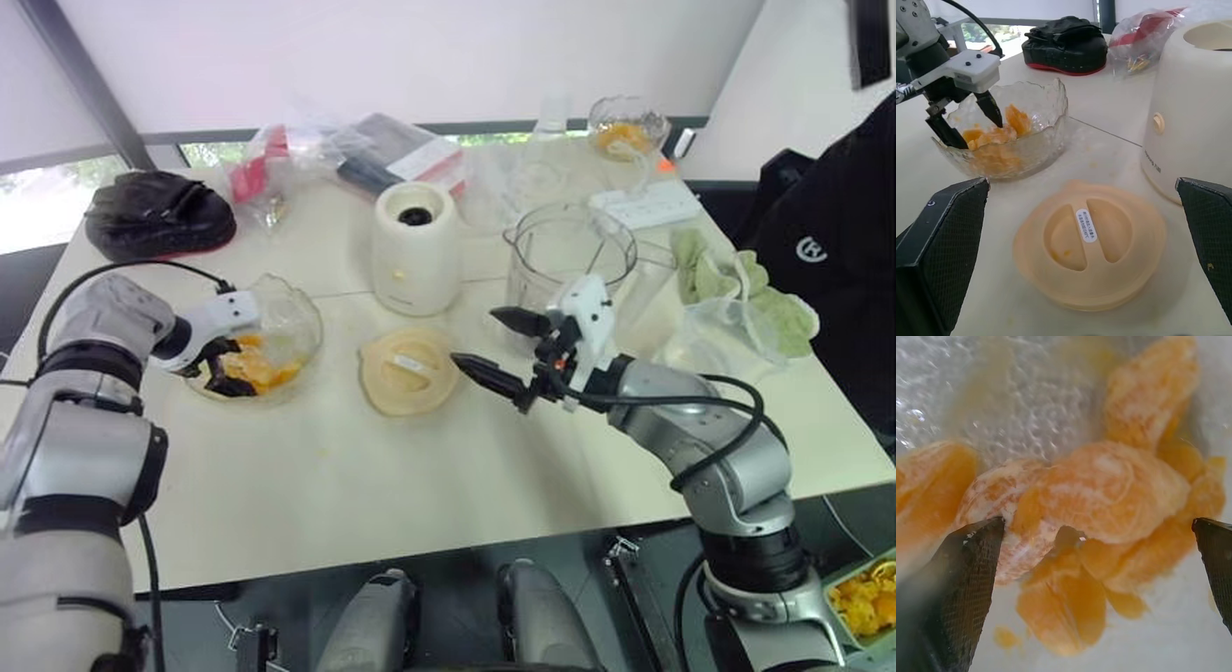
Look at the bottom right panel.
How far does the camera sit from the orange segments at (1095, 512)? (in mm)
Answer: 79 millimetres
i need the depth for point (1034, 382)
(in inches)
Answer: 4.2 inches
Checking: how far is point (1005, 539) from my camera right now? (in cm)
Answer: 9.8 centimetres
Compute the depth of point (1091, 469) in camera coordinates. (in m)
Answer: 0.083 metres
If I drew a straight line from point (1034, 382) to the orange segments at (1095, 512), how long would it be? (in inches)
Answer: 2.4 inches
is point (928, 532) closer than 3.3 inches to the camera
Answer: No
